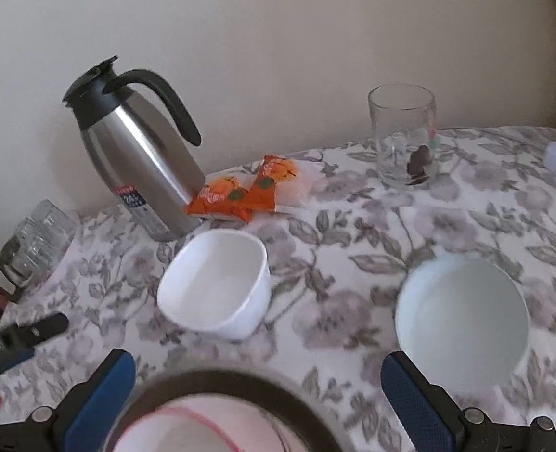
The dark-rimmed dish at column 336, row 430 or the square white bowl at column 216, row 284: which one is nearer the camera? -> Closer: the dark-rimmed dish
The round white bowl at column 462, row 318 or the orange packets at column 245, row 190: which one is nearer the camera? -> Closer: the round white bowl
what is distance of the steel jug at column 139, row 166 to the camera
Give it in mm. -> It's about 348 mm away.
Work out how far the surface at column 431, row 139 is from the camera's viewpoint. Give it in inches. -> The surface at column 431, row 139 sits about 12.2 in away.
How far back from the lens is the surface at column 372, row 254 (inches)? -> 12.0 in or so.
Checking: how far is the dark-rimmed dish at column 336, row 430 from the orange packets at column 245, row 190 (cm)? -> I'd say 30.9 cm.
